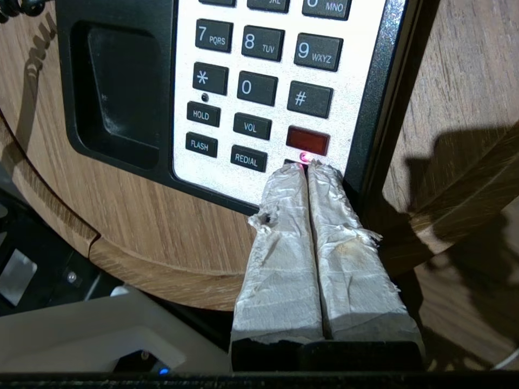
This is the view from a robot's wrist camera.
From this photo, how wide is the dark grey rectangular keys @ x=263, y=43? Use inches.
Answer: 0.4 in
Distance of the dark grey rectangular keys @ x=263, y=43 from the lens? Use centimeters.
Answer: 11.9 cm
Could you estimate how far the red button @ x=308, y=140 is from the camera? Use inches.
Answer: 4.8 in
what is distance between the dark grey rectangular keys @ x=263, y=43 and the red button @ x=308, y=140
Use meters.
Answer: 0.036 m
